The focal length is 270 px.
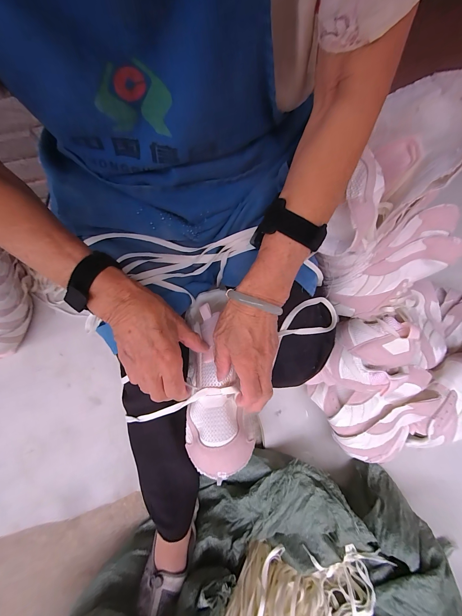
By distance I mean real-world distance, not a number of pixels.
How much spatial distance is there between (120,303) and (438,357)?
25.36 inches

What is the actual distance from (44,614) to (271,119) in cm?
103.1

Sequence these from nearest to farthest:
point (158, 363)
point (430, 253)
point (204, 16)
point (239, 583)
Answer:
point (204, 16) < point (158, 363) < point (430, 253) < point (239, 583)

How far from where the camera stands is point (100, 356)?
72.0cm

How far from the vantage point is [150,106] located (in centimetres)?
24.0

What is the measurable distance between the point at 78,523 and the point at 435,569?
0.737 meters

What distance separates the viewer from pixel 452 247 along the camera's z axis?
39.7 cm

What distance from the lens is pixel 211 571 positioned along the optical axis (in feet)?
1.603

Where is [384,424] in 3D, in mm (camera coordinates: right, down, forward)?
(292, 222, 505)

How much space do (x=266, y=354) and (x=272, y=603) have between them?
0.514m

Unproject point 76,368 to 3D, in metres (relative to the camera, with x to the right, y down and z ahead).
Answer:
(-0.401, 0.157, 0.691)

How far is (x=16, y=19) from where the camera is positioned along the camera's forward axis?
0.171 m

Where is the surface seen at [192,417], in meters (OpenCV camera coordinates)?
(-0.049, 0.138, 0.337)

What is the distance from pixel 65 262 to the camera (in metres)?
0.255

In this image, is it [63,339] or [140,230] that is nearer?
[140,230]

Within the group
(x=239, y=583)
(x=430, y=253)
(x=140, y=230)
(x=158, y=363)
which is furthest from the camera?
(x=239, y=583)

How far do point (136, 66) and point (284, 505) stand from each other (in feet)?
2.291

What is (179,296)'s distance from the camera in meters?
0.382

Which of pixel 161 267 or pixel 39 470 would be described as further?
pixel 39 470

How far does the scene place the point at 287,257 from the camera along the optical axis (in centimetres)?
26.7

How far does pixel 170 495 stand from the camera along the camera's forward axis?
0.495 meters

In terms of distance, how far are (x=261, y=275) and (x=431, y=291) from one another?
0.580 meters

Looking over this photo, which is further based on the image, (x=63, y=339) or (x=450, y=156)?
(x=63, y=339)
